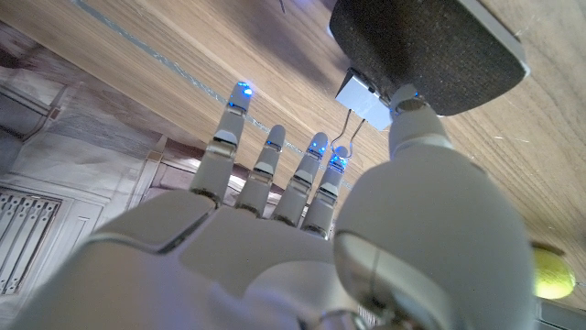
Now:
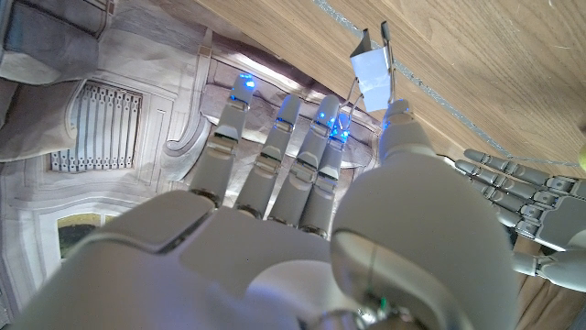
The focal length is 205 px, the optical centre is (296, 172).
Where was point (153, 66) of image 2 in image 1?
[87, 170]
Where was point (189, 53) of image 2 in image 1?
[136, 158]
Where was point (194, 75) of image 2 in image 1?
[136, 179]
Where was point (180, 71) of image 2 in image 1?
[120, 176]
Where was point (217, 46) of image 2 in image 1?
[170, 151]
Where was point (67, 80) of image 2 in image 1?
out of view
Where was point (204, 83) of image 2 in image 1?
[147, 187]
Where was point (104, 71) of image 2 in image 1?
[17, 175]
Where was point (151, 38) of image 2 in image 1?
[93, 143]
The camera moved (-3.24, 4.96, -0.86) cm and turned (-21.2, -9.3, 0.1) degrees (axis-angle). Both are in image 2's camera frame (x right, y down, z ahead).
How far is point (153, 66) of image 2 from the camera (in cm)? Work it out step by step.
Same point in image 1: (87, 170)
Lens distortion: small, but non-square pixels can throw off triangulation
Depth: about 42.8 cm
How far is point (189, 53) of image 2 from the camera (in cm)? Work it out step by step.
Same point in image 1: (136, 158)
Lens distortion: small, but non-square pixels can throw off triangulation
Depth: about 45.0 cm
